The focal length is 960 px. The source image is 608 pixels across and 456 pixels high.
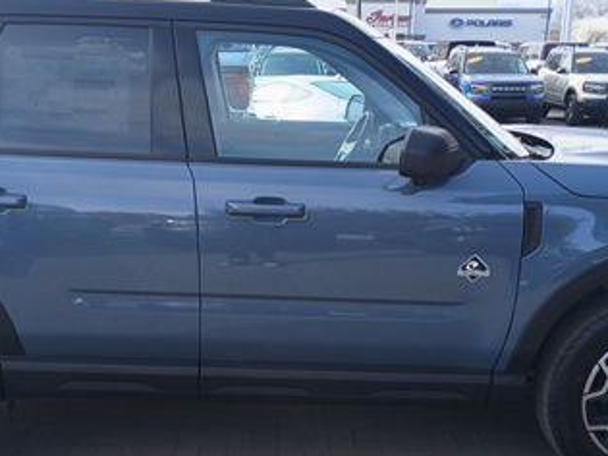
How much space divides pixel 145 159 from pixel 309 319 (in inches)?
35.0

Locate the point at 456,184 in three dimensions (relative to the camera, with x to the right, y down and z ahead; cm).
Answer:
(58, -16, 372)

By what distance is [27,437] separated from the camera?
4.35 metres

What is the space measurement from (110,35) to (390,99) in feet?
3.68

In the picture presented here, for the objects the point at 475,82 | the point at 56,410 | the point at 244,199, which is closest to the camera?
the point at 244,199

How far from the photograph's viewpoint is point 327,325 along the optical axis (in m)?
3.76

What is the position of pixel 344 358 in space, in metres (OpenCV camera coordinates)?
(0.16, 0.52, 3.81)

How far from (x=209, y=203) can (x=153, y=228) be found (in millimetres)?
235

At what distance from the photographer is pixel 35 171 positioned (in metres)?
3.66

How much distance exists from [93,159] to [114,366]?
32.6 inches

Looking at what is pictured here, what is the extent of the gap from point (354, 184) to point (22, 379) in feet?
5.07

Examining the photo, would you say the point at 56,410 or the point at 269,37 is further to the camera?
the point at 56,410

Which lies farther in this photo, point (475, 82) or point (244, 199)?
point (475, 82)

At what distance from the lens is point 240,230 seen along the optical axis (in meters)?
3.66

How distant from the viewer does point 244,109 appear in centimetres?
392

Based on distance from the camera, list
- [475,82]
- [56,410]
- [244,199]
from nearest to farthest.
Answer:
[244,199], [56,410], [475,82]

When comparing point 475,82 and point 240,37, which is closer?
point 240,37

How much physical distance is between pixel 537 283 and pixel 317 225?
0.88 meters

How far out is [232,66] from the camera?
389 centimetres

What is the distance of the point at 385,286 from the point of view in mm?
3722

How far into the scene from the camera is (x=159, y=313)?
3738mm

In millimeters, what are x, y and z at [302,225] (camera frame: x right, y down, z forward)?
(-9, -10, 3664)

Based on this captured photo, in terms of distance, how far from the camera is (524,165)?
3.83 m
